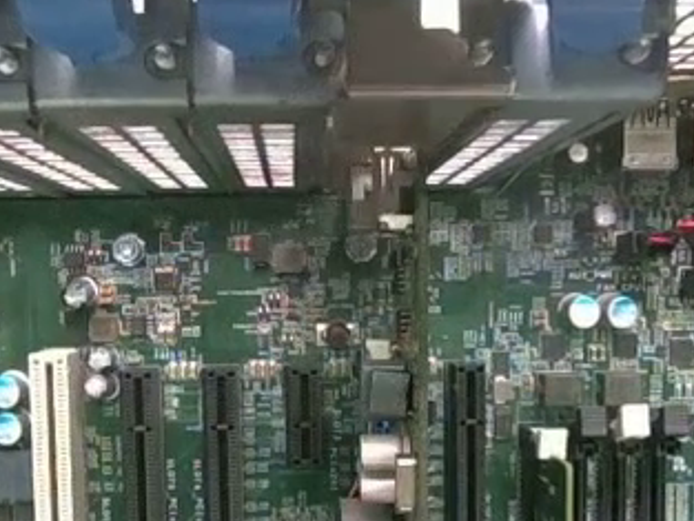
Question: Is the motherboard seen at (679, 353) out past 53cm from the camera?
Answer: No.

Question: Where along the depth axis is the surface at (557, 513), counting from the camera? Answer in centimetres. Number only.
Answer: 20

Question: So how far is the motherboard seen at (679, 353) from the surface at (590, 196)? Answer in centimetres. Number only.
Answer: 5

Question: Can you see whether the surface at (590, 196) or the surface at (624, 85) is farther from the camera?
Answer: surface at (590, 196)

